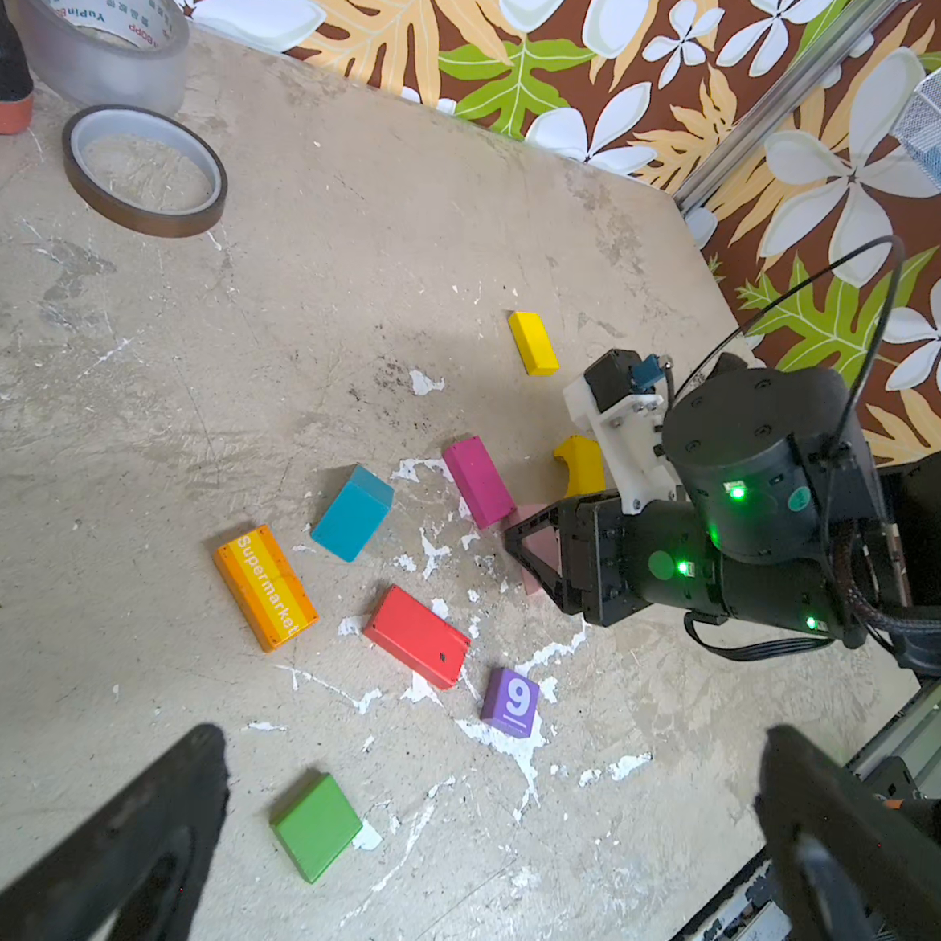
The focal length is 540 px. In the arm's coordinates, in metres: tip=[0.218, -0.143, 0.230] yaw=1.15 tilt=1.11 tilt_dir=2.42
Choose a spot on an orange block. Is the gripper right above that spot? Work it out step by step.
Orange block: at (252, 564)
Spot straight below the gripper: (245, 804)
Gap right in the picture: about -0.022 m
Gap up in the picture: about 0.101 m
Picture right, in the arm's axes = (cos(yaw), sin(yaw)) = (cos(1.15), sin(1.15)) = (0.408, 0.913)
Picture up, in the arm's axes = (-sin(yaw), cos(yaw)) = (-0.913, 0.408)
Move = gap right * picture right + gap up * picture up = -0.022 * (0.408, 0.913) + 0.101 * (-0.913, 0.408) = (-0.101, 0.021) m
Target = tip + move = (0.218, -0.143) + (-0.101, 0.021) = (0.117, -0.122) m
Length of the move = sqrt((-0.101)^2 + 0.021^2) = 0.103 m
Lined up (within 0.02 m)? 0.103 >= 0.02, so no
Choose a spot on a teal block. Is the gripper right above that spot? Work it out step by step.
Teal block: at (354, 517)
Spot straight below the gripper: (245, 804)
Gap right in the picture: about 0.028 m
Gap up in the picture: about 0.136 m
Picture right, in the arm's axes = (cos(yaw), sin(yaw)) = (cos(1.15), sin(1.15)) = (0.408, 0.913)
Picture up, in the arm's axes = (-sin(yaw), cos(yaw)) = (-0.913, 0.408)
Move = gap right * picture right + gap up * picture up = 0.028 * (0.408, 0.913) + 0.136 * (-0.913, 0.408) = (-0.113, 0.081) m
Target = tip + move = (0.218, -0.143) + (-0.113, 0.081) = (0.105, -0.062) m
Length of the move = sqrt((-0.113)^2 + 0.081^2) = 0.139 m
Lined up (within 0.02 m)? 0.139 >= 0.02, so no
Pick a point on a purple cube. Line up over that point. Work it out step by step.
Purple cube: at (509, 688)
Spot straight below the gripper: (245, 804)
Gap right in the picture: about 0.140 m
Gap up in the picture: about 0.057 m
Picture right, in the arm's axes = (cos(yaw), sin(yaw)) = (cos(1.15), sin(1.15)) = (0.408, 0.913)
Picture up, in the arm's axes = (-sin(yaw), cos(yaw)) = (-0.913, 0.408)
Move = gap right * picture right + gap up * picture up = 0.140 * (0.408, 0.913) + 0.057 * (-0.913, 0.408) = (0.005, 0.151) m
Target = tip + move = (0.218, -0.143) + (0.005, 0.151) = (0.223, 0.008) m
Length of the move = sqrt(0.005^2 + 0.151^2) = 0.151 m
Already lined up (within 0.02 m)? 0.151 >= 0.02, so no
